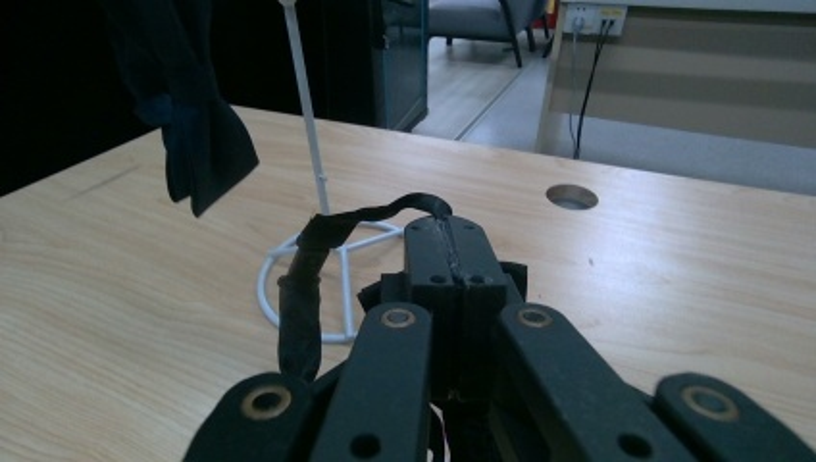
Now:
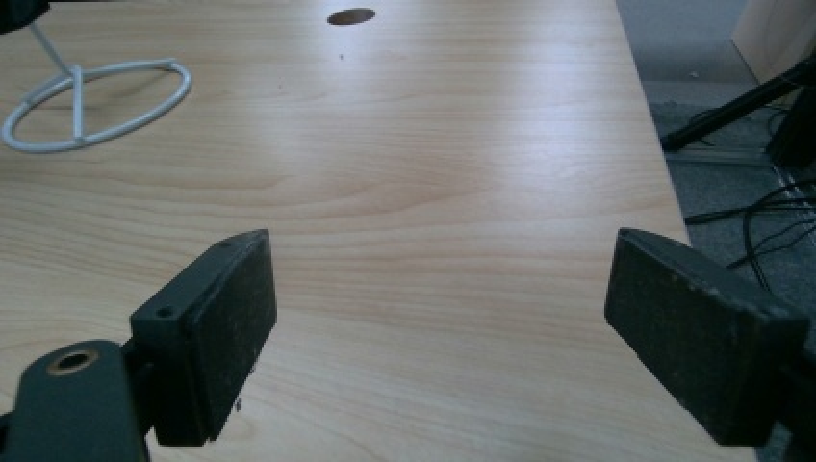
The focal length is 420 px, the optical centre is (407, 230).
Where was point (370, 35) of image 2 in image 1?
[609, 233]
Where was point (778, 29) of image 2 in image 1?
out of view
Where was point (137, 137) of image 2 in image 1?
hidden
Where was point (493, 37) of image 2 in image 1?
[759, 269]
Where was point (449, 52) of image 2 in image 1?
[717, 284]
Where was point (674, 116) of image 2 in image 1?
hidden
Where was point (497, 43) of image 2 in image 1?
[769, 280]
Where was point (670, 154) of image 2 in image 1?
hidden
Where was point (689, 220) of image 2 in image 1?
out of view
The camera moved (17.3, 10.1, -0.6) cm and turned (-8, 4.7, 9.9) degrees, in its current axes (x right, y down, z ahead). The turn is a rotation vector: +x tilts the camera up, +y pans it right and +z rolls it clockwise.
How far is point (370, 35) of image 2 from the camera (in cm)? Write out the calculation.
Match in image 1: (609, 233)
Lens distortion: small
Corrected for the turn = (609, 233) rotated by (8, -4.7, -9.9) degrees = (563, 144)
Parallax in x = 563 - 370 = 193 px
Pixels from centre = 563 - 407 = 156 px
Depth = (focal length * move right - pixels from centre * move ahead) / parallax = (420 * 17.3 - 156 * (-0.6)) / 193 = (7266 - (-93.6)) / 193 = 7359.6 / 193 = 38.1 cm
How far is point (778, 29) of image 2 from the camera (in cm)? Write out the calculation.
Match in image 1: out of view, so can't triangulate
Depth ~ 147.2 cm
